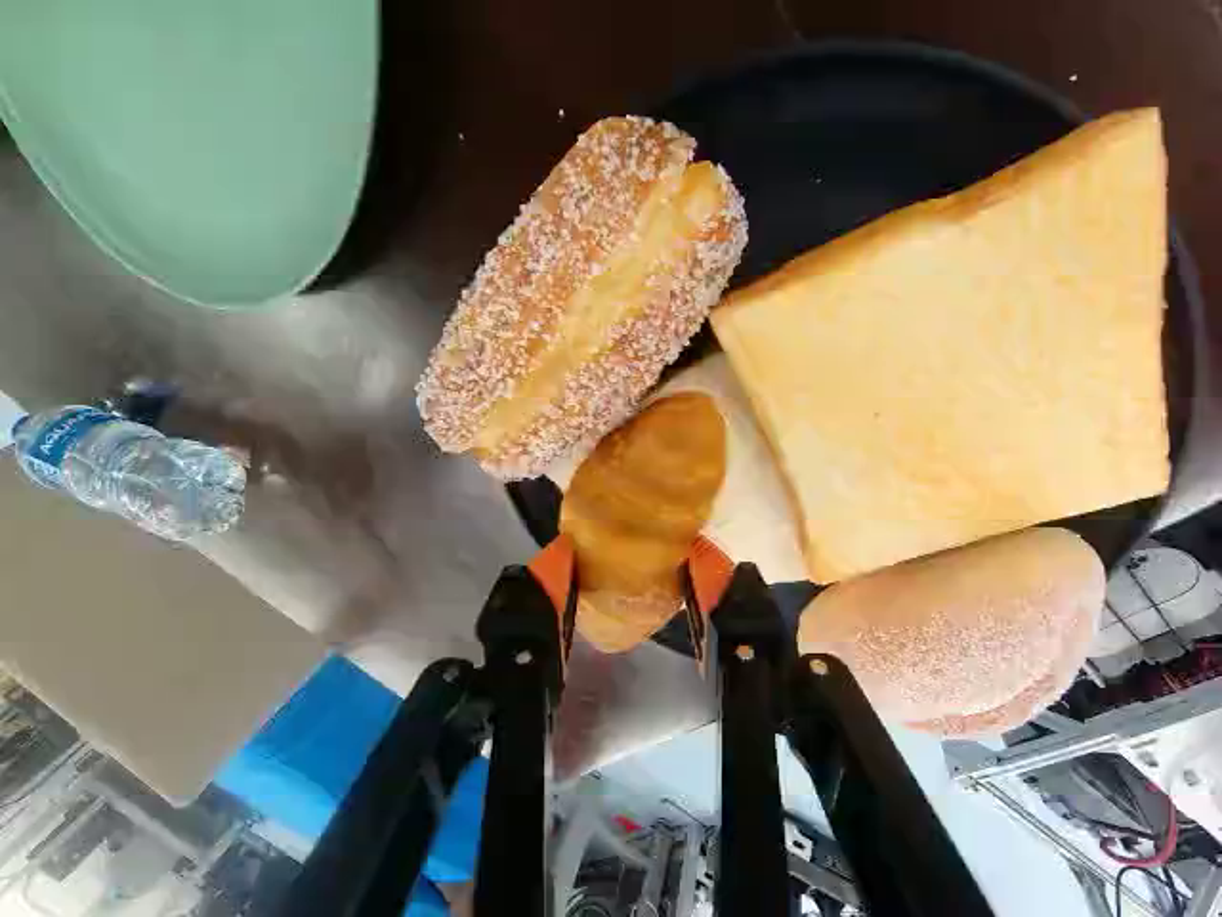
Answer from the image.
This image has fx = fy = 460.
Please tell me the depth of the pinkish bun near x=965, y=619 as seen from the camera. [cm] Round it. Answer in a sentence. From the viewpoint of this photo, the pinkish bun near x=965, y=619 is 15 cm away.
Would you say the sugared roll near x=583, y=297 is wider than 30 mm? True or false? true
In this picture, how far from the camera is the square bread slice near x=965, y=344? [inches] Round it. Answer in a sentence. From where the picture was taken, the square bread slice near x=965, y=344 is about 5 in away.
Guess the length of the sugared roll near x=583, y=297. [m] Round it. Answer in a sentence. At full length, the sugared roll near x=583, y=297 measures close to 0.12 m.
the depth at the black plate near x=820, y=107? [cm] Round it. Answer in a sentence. In this image, the depth of the black plate near x=820, y=107 is roughly 13 cm.
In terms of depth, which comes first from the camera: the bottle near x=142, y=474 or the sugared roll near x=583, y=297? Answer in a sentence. When the bottle near x=142, y=474 and the sugared roll near x=583, y=297 are compared by distance to the camera, the closer is the sugared roll.
